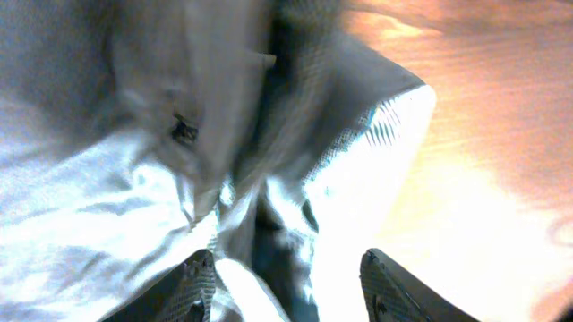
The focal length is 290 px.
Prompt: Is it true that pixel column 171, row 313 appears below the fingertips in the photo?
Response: Yes

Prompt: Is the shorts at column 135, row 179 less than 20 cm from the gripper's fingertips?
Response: Yes

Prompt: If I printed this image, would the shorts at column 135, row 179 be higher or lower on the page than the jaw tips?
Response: Higher

